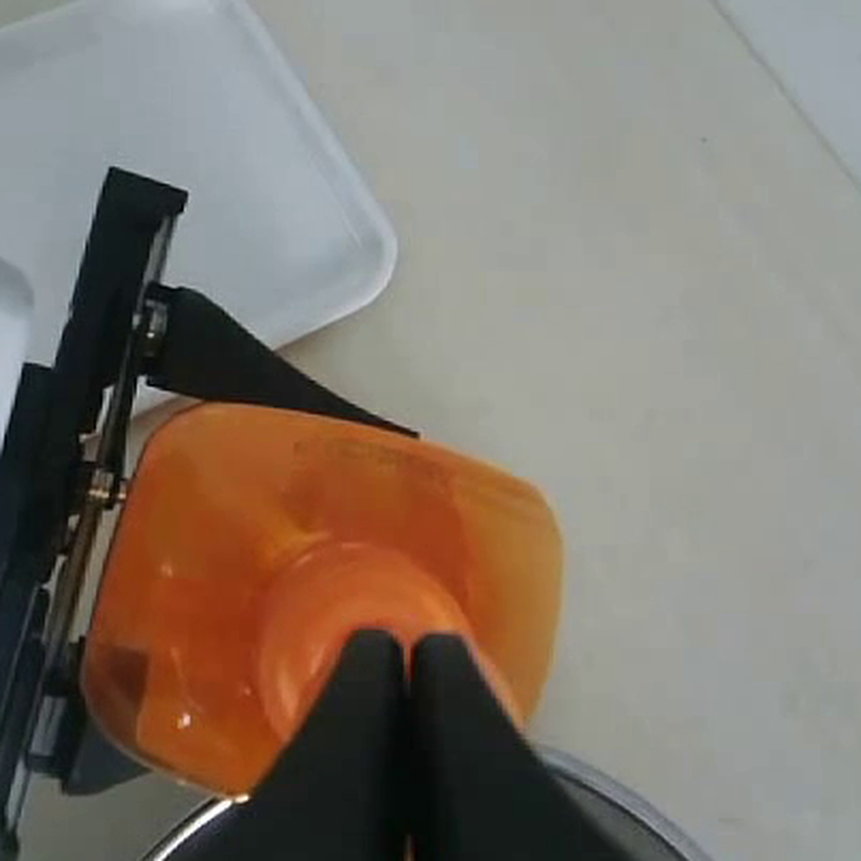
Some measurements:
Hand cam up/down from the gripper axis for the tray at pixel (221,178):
up
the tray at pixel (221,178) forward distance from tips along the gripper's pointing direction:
34 cm
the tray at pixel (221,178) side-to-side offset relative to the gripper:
left 7 cm
